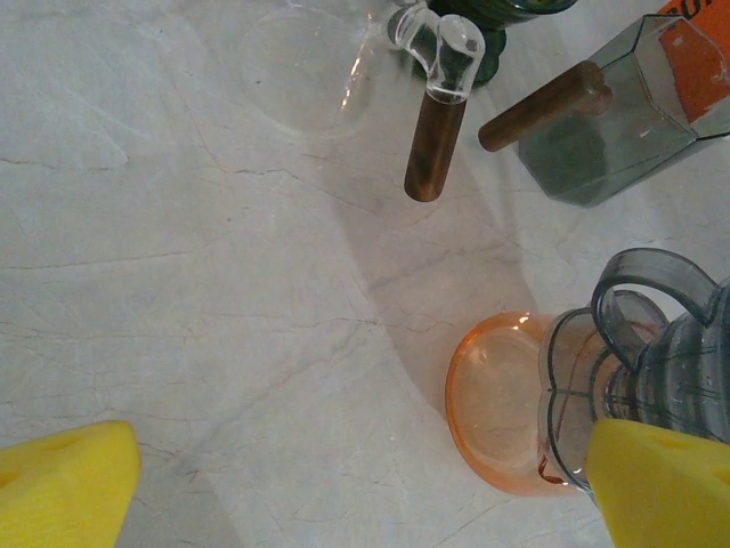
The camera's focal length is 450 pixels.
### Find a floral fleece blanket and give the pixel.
Floral fleece blanket not visible.

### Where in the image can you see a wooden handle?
column 542, row 105

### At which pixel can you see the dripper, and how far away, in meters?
column 662, row 355, 0.137 m

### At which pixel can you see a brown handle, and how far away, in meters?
column 434, row 150, 0.222 m

